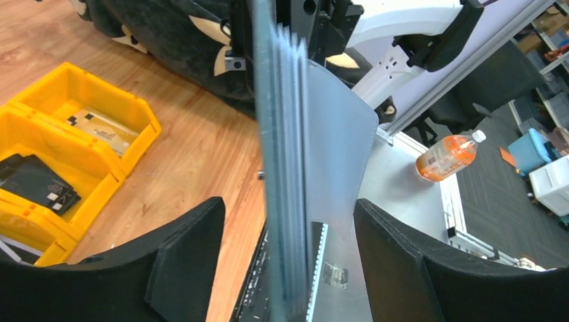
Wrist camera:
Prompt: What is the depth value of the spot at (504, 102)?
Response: It's about 209.1 cm away.

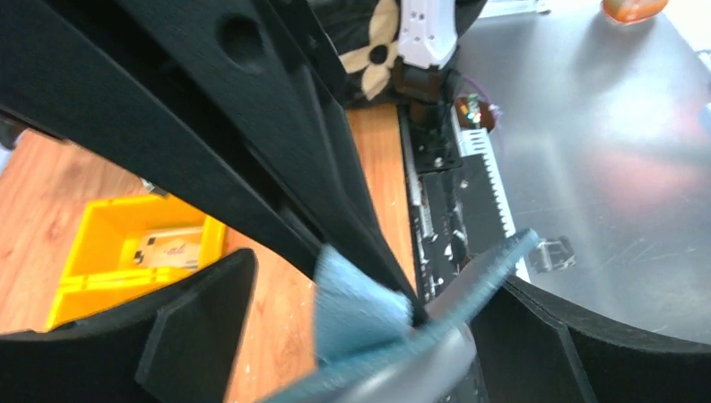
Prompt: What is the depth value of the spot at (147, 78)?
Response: It's about 6.9 cm away.

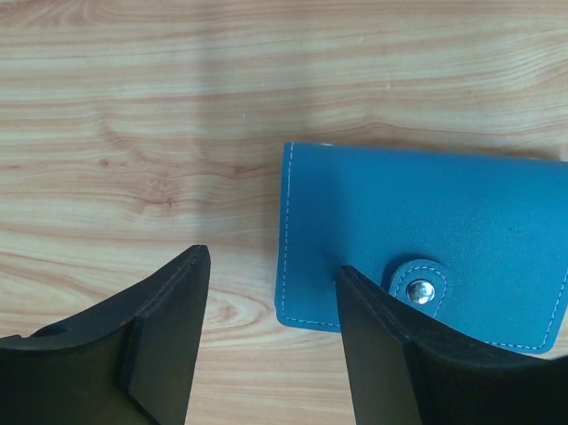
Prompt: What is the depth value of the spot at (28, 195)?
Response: It's about 18.0 cm away.

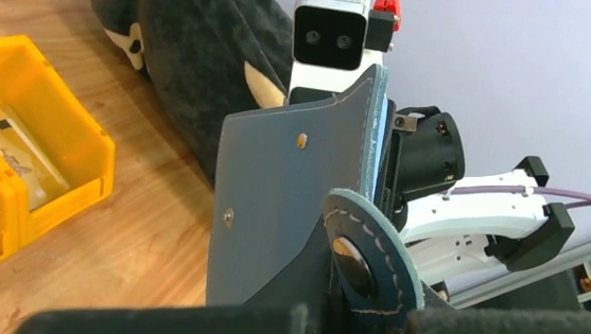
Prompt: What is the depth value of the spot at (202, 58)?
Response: It's about 56.8 cm away.

